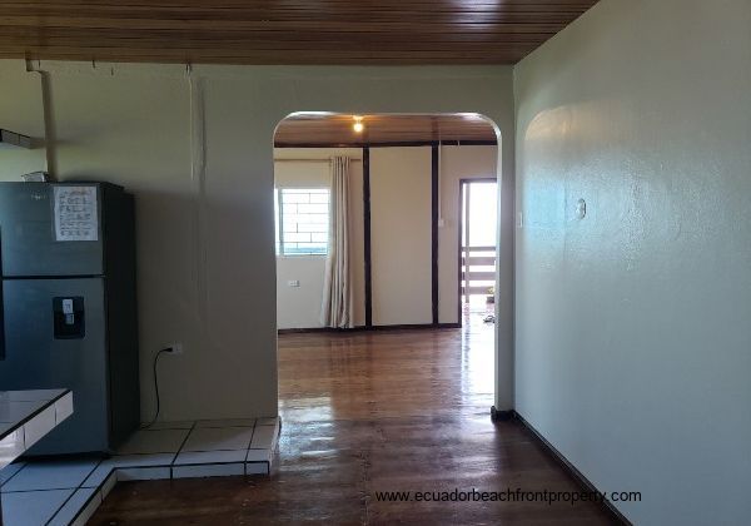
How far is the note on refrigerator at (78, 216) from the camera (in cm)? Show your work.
Edge pixels: (75, 185), (75, 241)
True size ~ 31.1 cm
Apparent size = 241 - 185 = 56 px
Focal length ~ 530 px
Depth = focal length * true size / apparent size = 530 * 31.1 / 56 = 294.3 cm
